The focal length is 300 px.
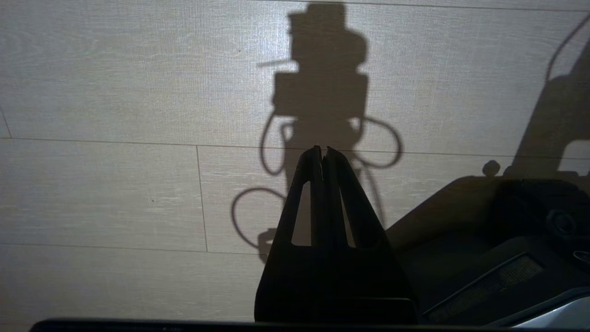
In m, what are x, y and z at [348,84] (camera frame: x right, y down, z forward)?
(0.073, -0.118, 0.413)

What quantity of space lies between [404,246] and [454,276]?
0.182 m

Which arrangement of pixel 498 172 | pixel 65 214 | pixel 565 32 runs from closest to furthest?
pixel 565 32, pixel 498 172, pixel 65 214

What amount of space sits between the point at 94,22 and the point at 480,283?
1.816ft

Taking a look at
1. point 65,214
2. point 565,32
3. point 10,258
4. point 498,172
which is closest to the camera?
point 565,32

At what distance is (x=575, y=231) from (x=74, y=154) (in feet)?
2.142

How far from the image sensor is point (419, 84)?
41.1 cm

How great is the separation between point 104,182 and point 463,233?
0.591 meters

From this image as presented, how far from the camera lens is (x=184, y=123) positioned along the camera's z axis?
437 millimetres

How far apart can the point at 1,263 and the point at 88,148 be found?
0.319m

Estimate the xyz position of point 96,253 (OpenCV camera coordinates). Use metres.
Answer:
(-0.358, 0.150, 0.532)

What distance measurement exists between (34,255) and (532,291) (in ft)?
2.419

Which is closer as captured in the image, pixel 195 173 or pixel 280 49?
pixel 280 49

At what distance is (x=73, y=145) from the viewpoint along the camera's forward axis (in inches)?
17.93

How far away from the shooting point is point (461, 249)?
449 mm

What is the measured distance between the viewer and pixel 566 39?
38.6cm

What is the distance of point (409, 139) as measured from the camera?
441 mm

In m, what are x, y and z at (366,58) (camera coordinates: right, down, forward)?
(0.095, -0.150, 0.400)

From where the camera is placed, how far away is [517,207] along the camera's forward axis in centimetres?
40.6

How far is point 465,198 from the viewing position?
47.3 centimetres

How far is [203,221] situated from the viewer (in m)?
0.499

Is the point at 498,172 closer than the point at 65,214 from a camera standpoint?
Yes

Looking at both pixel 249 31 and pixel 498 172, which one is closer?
pixel 249 31
